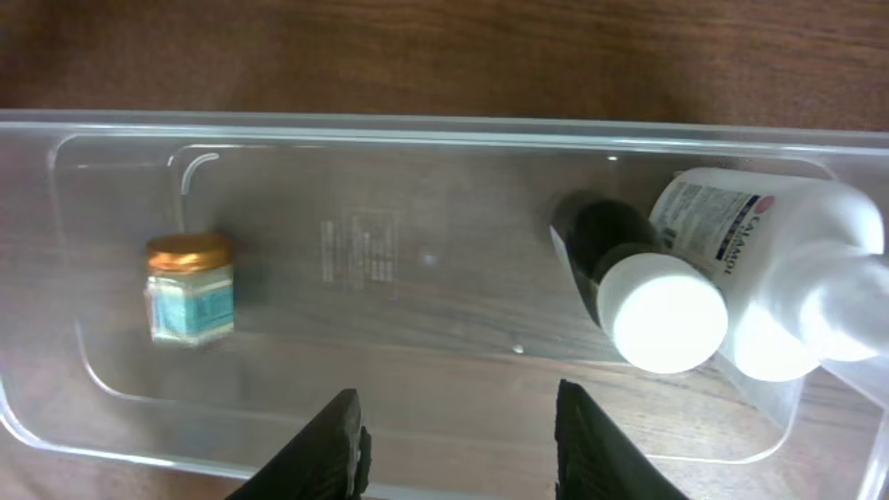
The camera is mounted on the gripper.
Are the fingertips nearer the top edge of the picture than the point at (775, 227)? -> no
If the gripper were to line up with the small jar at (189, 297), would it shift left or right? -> left
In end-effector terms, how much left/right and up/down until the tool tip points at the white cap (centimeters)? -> 5.8 centimetres right and 0.9 centimetres up
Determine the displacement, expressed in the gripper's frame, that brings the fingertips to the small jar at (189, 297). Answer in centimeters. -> 12.5 centimetres left, 4.3 centimetres down and 11.8 centimetres forward
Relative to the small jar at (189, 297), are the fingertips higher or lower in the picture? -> lower
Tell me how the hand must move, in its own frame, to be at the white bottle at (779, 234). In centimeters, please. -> 10.0 centimetres right, 2.0 centimetres up and 5.0 centimetres forward
